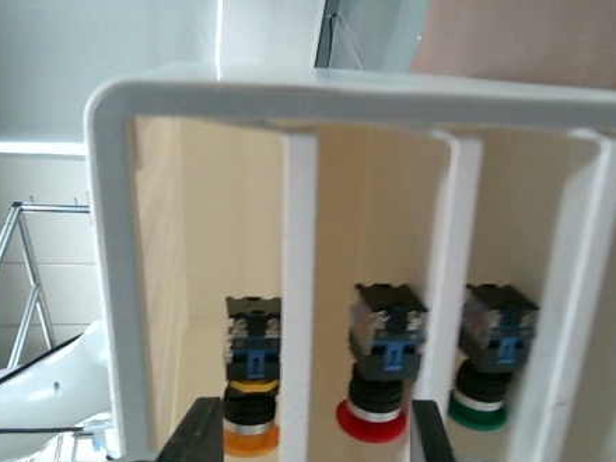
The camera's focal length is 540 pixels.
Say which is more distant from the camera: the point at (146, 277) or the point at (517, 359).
point at (517, 359)
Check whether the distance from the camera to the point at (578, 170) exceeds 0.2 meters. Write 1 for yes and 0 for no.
1
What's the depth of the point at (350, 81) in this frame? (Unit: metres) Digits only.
0.208
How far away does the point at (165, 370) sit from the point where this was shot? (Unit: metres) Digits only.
0.278
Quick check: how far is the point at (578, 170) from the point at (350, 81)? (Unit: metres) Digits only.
0.115
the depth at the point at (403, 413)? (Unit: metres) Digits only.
0.285
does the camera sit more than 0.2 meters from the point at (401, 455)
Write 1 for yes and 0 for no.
1
